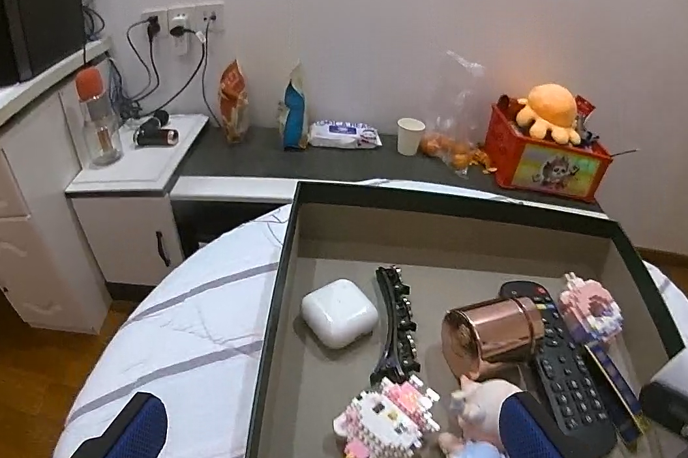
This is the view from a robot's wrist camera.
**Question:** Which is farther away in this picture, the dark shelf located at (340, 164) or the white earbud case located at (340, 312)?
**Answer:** dark shelf

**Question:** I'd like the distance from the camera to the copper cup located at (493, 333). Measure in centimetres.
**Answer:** 21.5

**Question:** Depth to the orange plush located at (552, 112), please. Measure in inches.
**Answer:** 33.6

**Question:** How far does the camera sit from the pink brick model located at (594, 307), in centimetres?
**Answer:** 26.1

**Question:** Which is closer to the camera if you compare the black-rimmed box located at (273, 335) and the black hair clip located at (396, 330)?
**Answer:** black-rimmed box

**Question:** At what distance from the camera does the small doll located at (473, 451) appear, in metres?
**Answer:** 0.184

